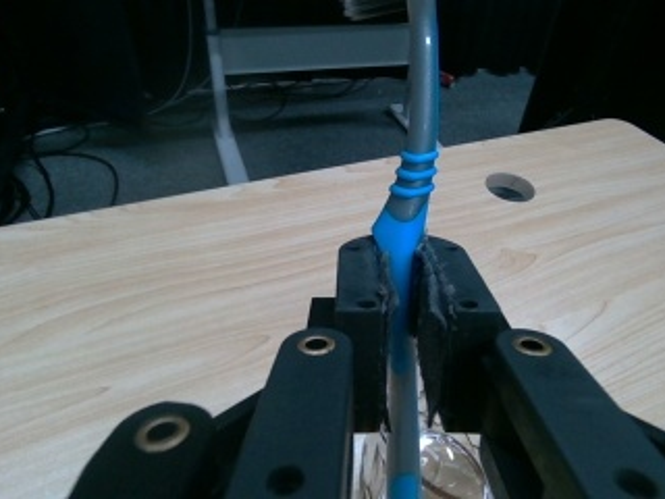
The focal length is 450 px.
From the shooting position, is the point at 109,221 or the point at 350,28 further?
the point at 350,28

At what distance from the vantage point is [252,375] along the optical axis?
0.28m

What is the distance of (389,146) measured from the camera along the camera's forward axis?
1.77 m

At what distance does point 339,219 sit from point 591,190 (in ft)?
0.87

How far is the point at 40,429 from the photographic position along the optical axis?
25.3 centimetres

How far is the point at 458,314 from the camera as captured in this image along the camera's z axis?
3.00 inches

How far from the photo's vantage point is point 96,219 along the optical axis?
378 millimetres

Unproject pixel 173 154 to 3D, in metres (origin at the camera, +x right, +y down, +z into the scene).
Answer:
(-0.569, -0.340, 1.644)

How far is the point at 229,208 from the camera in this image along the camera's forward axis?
1.296ft

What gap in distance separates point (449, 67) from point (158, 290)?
228.1cm

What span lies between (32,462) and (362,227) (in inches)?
10.54

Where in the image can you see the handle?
(402, 312)

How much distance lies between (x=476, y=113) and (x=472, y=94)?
0.656 feet

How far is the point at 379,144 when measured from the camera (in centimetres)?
176.9

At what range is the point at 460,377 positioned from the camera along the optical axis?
7.9 cm

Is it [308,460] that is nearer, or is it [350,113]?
[308,460]

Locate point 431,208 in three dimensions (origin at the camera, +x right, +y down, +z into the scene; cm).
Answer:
(9.0, -3.7, 41.0)

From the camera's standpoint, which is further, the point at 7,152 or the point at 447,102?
the point at 447,102
